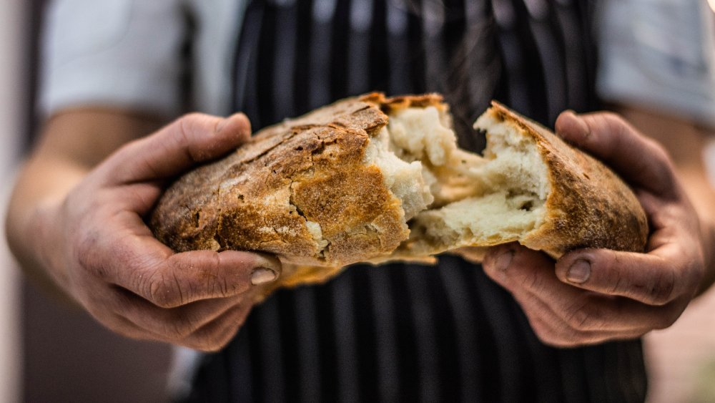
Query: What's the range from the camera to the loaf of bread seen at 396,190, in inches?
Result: Roughly 14.5 inches.
